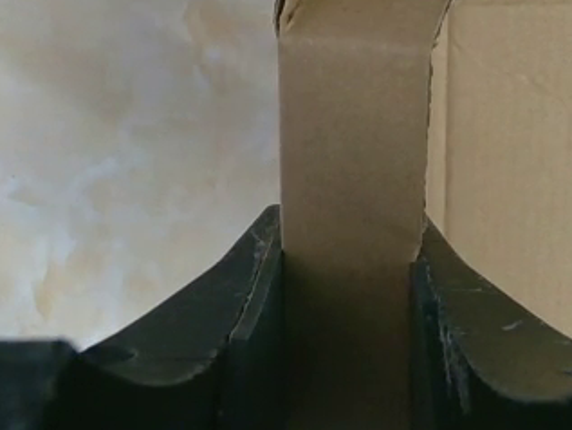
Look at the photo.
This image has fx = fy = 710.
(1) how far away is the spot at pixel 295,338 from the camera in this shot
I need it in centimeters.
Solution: 12.0 cm.
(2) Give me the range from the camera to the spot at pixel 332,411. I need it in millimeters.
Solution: 123 mm.
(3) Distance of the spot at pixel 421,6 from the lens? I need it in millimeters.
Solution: 101 mm.
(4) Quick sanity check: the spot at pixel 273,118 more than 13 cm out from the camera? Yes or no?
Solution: Yes.
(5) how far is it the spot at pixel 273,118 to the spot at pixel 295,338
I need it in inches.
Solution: 6.7 in.
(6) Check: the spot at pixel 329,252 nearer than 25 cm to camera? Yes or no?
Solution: Yes.
